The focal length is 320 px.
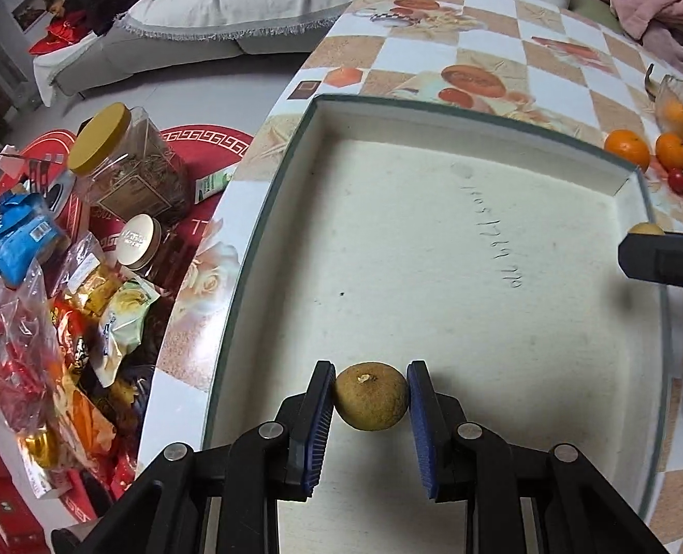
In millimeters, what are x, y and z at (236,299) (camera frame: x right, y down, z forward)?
(-44, 9, 129)

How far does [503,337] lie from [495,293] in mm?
22

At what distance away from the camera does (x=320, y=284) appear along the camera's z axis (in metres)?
0.16

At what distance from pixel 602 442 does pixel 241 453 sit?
6.75 inches

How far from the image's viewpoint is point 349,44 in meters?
0.24

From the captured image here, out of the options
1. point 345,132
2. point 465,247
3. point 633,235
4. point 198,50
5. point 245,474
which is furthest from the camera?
point 198,50

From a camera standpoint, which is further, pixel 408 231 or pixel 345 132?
pixel 345 132

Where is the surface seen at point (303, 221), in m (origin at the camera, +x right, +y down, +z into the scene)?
(-0.021, -0.030, 0.169)

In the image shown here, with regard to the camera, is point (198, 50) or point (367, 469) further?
point (198, 50)

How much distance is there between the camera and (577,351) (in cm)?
12.8

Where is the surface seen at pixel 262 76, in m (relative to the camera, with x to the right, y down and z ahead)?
(-0.327, -0.787, 1.056)

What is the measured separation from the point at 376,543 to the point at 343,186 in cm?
19.0

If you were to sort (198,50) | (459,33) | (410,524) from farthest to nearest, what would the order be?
(198,50), (459,33), (410,524)

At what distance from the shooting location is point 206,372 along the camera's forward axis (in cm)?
15.6

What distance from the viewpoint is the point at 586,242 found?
146 mm

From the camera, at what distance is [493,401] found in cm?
12.7

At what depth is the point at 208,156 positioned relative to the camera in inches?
18.43

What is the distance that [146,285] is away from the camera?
318 mm

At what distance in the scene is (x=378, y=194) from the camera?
17.2cm

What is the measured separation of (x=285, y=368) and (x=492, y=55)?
0.991 feet

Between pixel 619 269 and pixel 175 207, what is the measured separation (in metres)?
0.50

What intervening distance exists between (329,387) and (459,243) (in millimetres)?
100

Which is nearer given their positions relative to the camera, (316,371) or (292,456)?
(292,456)
